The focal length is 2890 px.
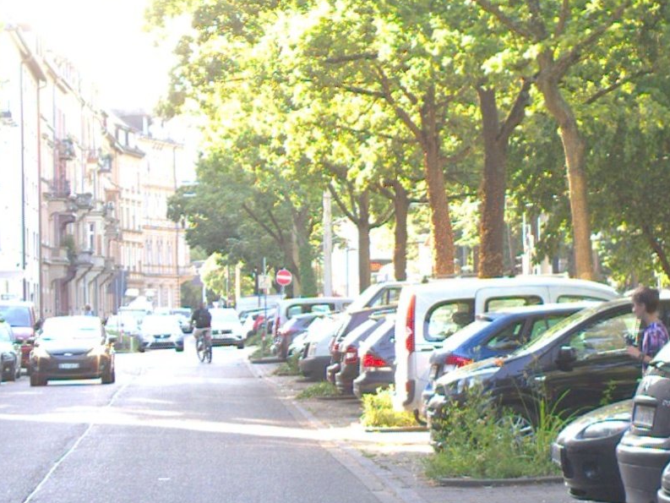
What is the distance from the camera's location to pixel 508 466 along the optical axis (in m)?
23.9

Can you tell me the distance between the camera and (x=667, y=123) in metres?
59.1

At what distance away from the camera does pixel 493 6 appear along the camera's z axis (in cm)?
4117

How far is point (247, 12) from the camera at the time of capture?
58592 mm

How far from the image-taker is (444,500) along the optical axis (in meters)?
22.3

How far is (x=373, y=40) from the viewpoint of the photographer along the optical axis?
2007 inches

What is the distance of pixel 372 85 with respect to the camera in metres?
53.8

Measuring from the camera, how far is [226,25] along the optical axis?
192 ft

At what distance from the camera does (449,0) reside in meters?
42.2
